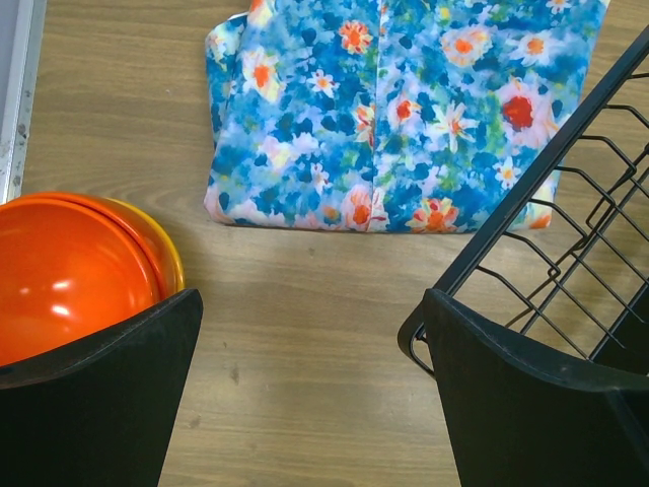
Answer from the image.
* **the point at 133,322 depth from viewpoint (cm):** 10.9
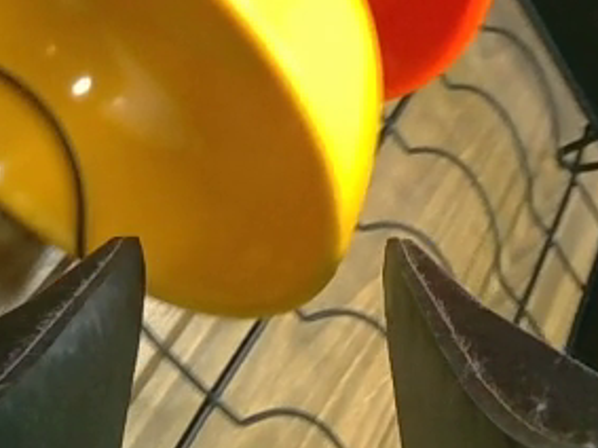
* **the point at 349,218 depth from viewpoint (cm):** 14.2
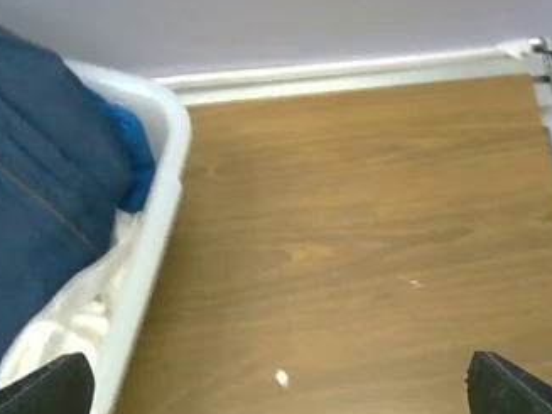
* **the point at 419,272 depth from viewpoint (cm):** 47.7
